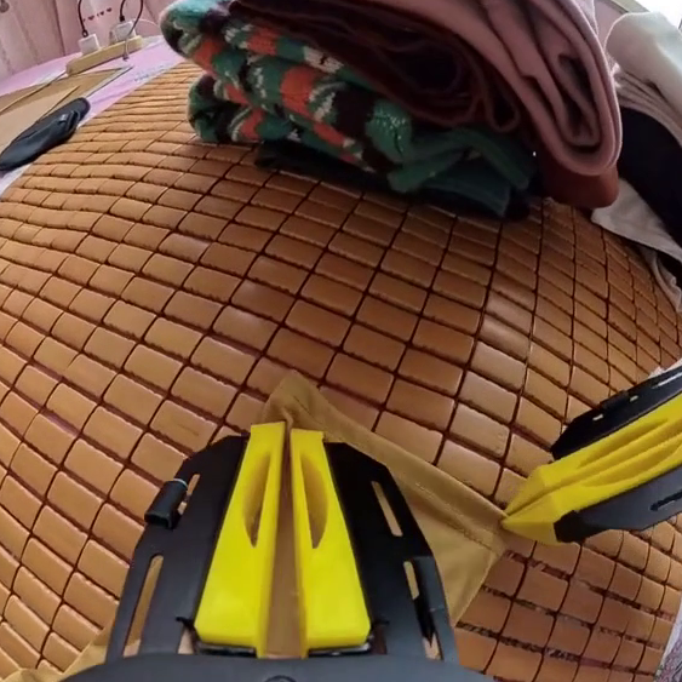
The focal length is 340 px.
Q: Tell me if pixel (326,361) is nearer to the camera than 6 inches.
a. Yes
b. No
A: b
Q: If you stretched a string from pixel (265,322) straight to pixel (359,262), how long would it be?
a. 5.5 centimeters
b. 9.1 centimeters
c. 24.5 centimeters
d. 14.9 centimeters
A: b
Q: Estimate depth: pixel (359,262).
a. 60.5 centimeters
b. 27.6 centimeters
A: b
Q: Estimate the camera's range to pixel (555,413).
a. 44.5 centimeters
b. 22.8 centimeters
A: b
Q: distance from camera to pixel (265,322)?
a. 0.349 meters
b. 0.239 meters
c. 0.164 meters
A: b
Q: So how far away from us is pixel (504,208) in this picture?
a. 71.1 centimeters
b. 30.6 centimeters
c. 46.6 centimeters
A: b
